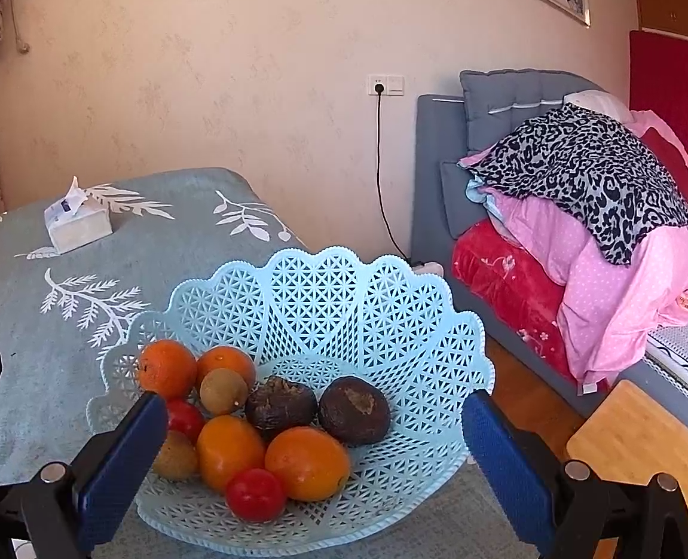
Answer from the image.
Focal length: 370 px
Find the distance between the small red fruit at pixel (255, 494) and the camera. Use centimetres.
13.1 cm
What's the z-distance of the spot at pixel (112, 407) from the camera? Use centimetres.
16.3 cm
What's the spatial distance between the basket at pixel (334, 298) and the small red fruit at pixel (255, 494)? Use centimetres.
16.0 cm
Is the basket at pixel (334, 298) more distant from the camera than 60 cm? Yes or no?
No
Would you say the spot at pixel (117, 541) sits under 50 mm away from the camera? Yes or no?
No
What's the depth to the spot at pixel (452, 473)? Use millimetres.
115 mm
